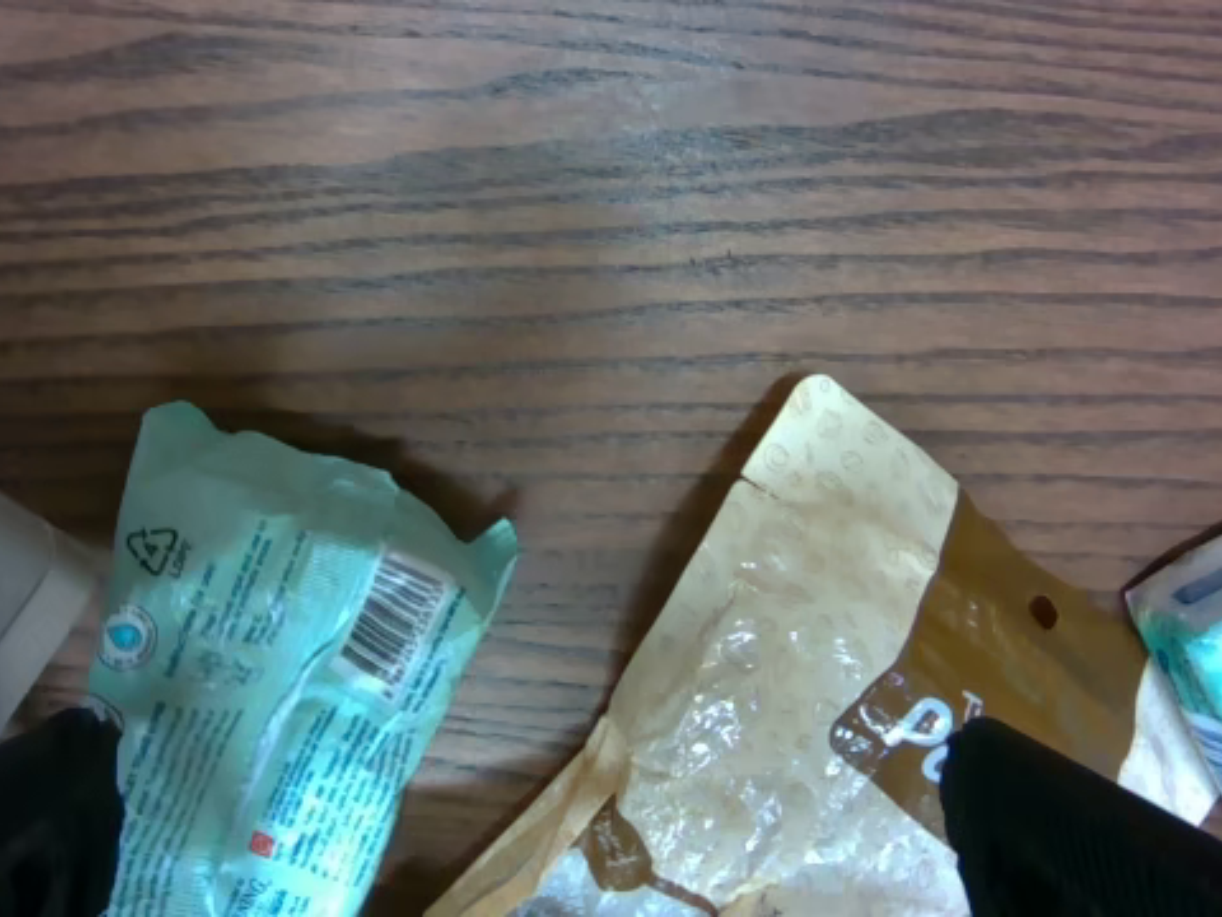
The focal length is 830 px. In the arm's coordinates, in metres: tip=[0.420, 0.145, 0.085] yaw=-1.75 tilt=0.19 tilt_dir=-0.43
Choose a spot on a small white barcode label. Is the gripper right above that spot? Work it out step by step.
Small white barcode label: pixel (408, 597)
Going straight down, the gripper lands at: (532, 514)
Error right in the picture ≈ -0.025 m
Error up in the picture ≈ -0.011 m
Picture right, in the arm's axes = (cos(yaw), sin(yaw)) = (cos(-1.75), sin(-1.75)) = (-0.178, -0.984)
Picture up, in the arm's axes = (-sin(yaw), cos(yaw)) = (0.984, -0.178)
Move = error right × picture right + error up × picture up = -0.025 × (-0.178, -0.984) + (-0.011) × (0.984, -0.178) = (-0.006, 0.027) m
Goal = tip + move = (0.420, 0.145) + (-0.006, 0.027) = (0.414, 0.172) m
Distance to move = √((-0.006)² + 0.027²) = 0.028 m
Lined up (within 0.02 m)? 0.028 ≥ 0.02, so no
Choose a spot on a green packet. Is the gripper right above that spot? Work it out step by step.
Green packet: pixel (306, 599)
Going straight down, the gripper lands at: (532, 514)
Error right in the picture ≈ -0.045 m
Error up in the picture ≈ -0.010 m
Picture right, in the arm's axes = (cos(yaw), sin(yaw)) = (cos(-1.75), sin(-1.75)) = (-0.178, -0.984)
Picture up, in the arm's axes = (-sin(yaw), cos(yaw)) = (0.984, -0.178)
Move = error right × picture right + error up × picture up = -0.045 × (-0.178, -0.984) + (-0.010) × (0.984, -0.178) = (-0.002, 0.046) m
Goal = tip + move = (0.420, 0.145) + (-0.002, 0.046) = (0.418, 0.191) m
Distance to move = √((-0.002)² + 0.046²) = 0.046 m
Lined up (within 0.02 m)? 0.046 ≥ 0.02, so no
